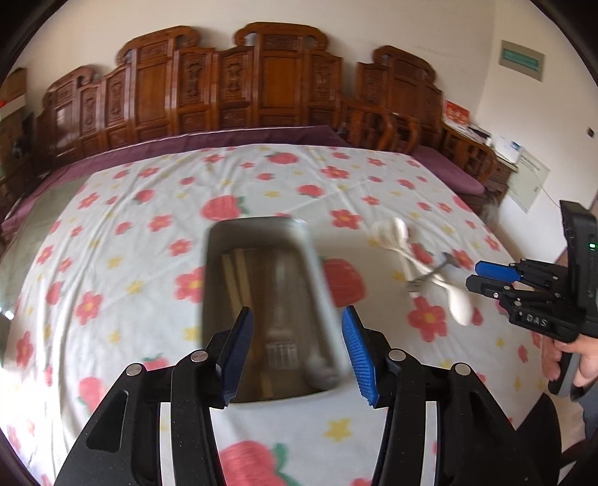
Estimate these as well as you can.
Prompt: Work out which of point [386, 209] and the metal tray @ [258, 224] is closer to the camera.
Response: metal tray @ [258, 224]

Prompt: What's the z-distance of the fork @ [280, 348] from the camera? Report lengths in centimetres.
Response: 22.5

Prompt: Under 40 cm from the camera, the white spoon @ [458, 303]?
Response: yes

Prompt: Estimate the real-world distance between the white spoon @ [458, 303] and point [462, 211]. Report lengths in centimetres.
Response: 36.5

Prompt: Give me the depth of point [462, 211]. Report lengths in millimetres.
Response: 492

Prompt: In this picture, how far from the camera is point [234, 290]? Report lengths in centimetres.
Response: 26.6

